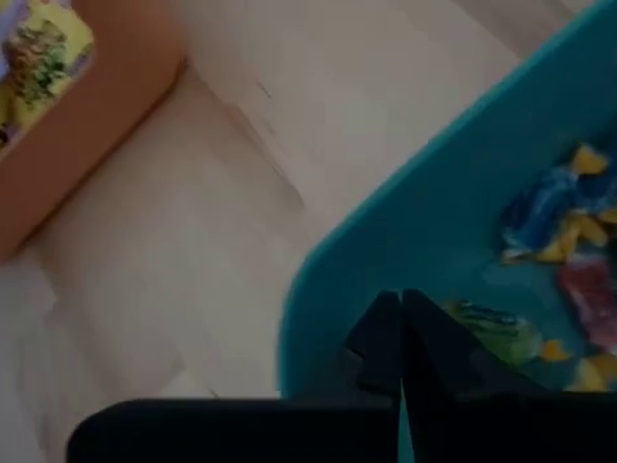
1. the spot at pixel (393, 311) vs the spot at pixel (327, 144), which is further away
The spot at pixel (327, 144) is the farther one.
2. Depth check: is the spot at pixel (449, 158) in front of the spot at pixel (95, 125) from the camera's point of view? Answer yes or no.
Yes.
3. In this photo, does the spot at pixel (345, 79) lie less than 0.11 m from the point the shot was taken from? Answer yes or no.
No.
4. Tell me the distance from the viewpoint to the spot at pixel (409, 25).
0.190 m, roughly.
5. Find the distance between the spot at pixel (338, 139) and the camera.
0.193 m or so.
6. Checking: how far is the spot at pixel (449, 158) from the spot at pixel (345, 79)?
Estimated: 0.091 m.
